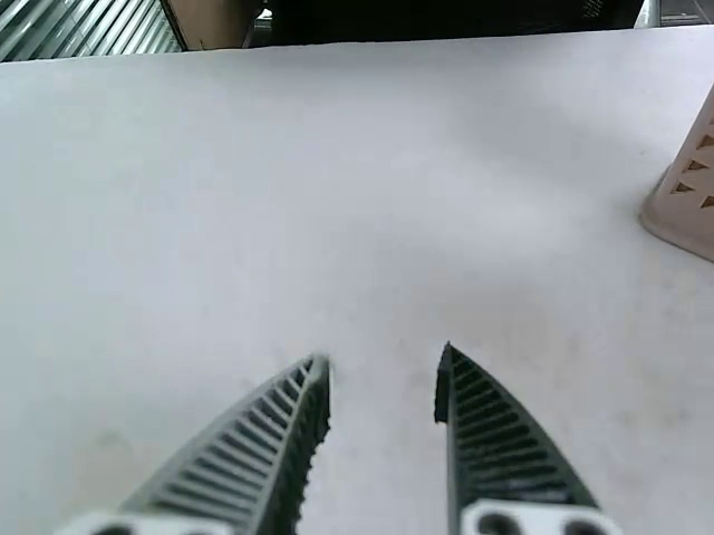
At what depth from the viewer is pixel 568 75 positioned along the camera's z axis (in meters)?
0.383

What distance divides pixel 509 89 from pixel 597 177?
0.346 ft

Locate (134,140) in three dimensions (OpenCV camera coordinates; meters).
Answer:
(-0.171, -0.098, 0.387)

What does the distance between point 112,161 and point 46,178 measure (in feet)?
0.159

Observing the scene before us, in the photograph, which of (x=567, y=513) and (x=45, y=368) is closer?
(x=567, y=513)

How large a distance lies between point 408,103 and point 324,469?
271 millimetres

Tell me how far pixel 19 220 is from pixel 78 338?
4.81 inches

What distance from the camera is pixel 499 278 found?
28.1cm

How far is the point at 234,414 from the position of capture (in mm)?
105

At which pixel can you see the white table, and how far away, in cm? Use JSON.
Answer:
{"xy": [334, 168], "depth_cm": 34.7}

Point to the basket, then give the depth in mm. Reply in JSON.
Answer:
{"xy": [685, 201], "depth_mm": 264}

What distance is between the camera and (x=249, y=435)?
99mm

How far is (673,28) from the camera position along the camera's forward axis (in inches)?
16.00

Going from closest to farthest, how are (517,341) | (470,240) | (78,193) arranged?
(517,341)
(470,240)
(78,193)

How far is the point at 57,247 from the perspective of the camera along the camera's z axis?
12.87 inches

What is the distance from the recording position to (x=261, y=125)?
0.384 metres

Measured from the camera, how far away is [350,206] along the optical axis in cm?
32.4

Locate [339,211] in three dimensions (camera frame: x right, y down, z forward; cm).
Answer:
(-1.2, -3.7, 32.3)

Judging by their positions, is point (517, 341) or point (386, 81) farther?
point (386, 81)
